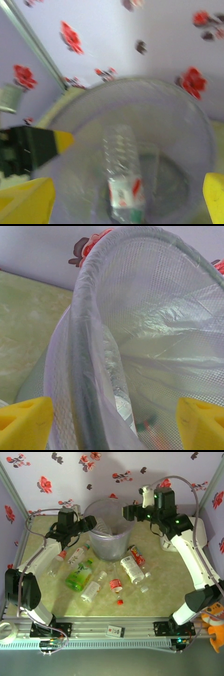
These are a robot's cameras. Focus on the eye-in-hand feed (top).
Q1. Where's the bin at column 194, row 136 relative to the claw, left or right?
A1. right

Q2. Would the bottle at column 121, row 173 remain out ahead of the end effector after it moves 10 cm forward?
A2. yes

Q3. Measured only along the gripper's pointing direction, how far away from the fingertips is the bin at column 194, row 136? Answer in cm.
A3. 17.6 cm

